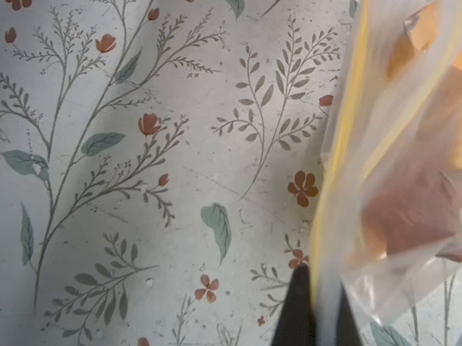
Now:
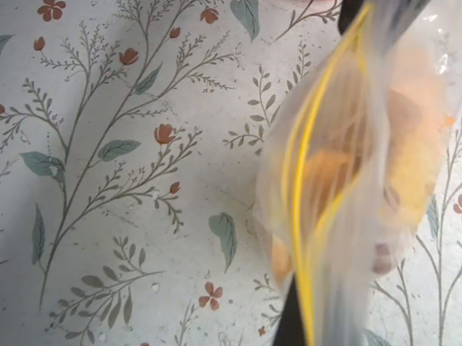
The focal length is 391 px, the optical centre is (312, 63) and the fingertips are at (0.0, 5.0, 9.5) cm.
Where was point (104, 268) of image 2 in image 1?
[96, 265]
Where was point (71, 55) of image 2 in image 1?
[45, 46]
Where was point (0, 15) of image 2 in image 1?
out of view
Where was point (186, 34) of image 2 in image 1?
[165, 15]
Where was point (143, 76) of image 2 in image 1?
[123, 63]
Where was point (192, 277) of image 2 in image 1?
[187, 271]
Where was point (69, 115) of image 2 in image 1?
[48, 110]
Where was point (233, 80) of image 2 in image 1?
[218, 63]
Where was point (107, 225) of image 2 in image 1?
[96, 222]
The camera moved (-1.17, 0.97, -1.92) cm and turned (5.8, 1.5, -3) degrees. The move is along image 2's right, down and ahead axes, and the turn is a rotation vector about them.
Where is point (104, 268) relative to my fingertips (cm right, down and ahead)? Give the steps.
In image 1: (96, 265)
Lens distortion: small
Corrected for the turn = (96, 265) rotated by (-5.8, -1.5, 3) degrees = (57, 309)
Parallax in x = 57 − 104 = -47 px
Pixels from centre = 57 − 312 = -255 px
Depth = (focal length × move right − pixels from centre × move ahead) ÷ parallax = (391 × (-1.17) − (-255) × (-1.92)) ÷ (-47) = (-457.47 − 489.6) ÷ (-47) = -947.07 ÷ (-47) = 20.2 cm
Right of the camera ≈ -10.8 cm
Down from the camera ≈ 9.9 cm
From the fingertips = (right, down, depth) − fingertips = (-10.8, 9.9, 20.2) − (0.0, 5.0, 9.5) = (-10.8, 4.9, 10.7) cm
Would closing now pinch that exact spot? no
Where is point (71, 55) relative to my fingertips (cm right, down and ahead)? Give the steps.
In image 1: (45, 46)
Lens distortion: small
Corrected for the turn = (45, 46) rotated by (-5.8, -1.5, 3) degrees = (30, 71)
Parallax in x = 30 − 71 = -41 px
Pixels from centre = 30 − 312 = -282 px
Depth = (focal length × move right − pixels from centre × move ahead) ÷ parallax = (391 × (-1.17) − (-282) × (-1.92)) ÷ (-41) = (-457.47 − 541.44) ÷ (-41) = -998.91 ÷ (-41) = 24.4 cm
Right of the camera = (x − centre x) × depth ÷ focal length = (71 − 312) × 24.4 ÷ 391 = -15.0 cm
Down from the camera = (y − centre y) × depth ÷ focal length = (55 − 63) × 24.4 ÷ 391 = -0.5 cm
From the fingertips = (right, down, depth) − fingertips = (-15.0, -0.5, 24.4) − (0.0, 5.0, 9.5) = (-15.0, -5.5, 14.9) cm
Would closing now pinch that exact spot? no
